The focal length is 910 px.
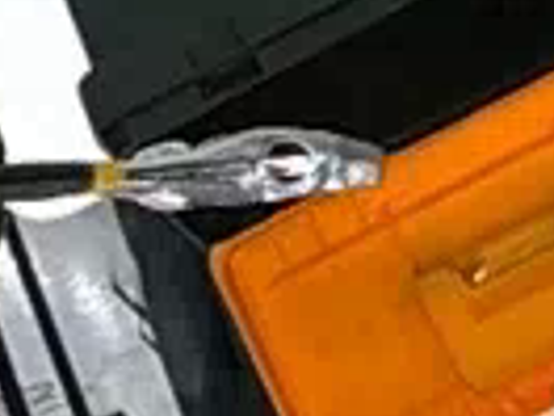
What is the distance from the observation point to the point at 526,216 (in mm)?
577

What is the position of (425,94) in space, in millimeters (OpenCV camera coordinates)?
(91, -69, 551)

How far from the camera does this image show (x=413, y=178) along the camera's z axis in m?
0.588

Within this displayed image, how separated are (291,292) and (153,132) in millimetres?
214

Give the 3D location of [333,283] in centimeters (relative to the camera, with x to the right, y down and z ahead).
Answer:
(3.6, 4.8, 58.1)

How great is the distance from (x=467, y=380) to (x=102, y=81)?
0.940ft

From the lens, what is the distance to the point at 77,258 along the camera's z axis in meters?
2.874

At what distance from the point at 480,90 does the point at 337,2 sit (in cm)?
17.8

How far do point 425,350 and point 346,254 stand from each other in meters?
0.079

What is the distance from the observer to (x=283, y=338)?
0.570 m

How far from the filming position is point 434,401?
1.798 feet

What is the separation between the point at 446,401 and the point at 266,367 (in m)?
0.110

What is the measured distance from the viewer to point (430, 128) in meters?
0.545

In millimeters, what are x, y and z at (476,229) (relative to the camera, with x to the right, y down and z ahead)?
(127, 13, 580)

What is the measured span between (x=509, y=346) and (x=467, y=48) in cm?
18.1

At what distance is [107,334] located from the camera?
3.562m

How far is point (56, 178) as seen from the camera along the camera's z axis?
0.569 feet

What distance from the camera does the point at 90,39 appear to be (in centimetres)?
41.7
